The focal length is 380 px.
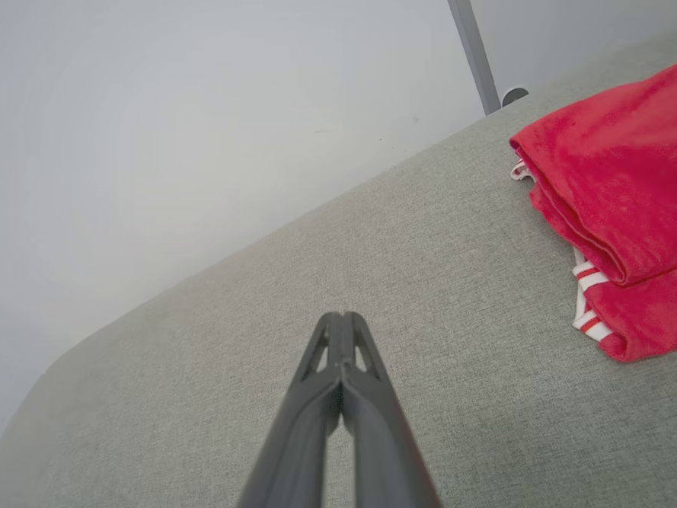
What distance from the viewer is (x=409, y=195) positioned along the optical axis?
1.203 feet

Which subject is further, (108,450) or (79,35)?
(79,35)

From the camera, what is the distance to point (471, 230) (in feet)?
0.931

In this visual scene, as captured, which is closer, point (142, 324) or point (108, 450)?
point (108, 450)

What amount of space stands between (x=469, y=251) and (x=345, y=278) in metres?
0.105

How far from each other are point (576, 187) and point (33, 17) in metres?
0.612

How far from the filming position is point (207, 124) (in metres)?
0.564

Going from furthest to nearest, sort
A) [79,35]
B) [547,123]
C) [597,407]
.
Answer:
[79,35] > [547,123] > [597,407]

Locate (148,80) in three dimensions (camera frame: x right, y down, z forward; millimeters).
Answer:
(-265, -242, 517)

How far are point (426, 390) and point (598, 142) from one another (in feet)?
0.572

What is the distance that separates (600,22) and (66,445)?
35.56 inches

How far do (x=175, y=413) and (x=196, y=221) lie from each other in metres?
0.380

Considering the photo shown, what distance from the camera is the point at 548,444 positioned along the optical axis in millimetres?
171

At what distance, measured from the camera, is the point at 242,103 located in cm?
55.7

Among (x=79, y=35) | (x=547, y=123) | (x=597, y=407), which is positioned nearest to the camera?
(x=597, y=407)

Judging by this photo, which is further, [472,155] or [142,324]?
[142,324]

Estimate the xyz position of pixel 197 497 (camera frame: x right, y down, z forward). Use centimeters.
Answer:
(-9.8, 17.0, 25.5)

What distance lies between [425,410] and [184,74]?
536mm

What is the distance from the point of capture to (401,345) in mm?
245

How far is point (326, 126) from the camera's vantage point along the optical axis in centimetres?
59.2

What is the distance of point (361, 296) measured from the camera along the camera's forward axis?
0.972ft

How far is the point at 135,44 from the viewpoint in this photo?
0.489m

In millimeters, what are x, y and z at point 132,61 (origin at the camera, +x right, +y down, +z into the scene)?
(-279, -260, 499)
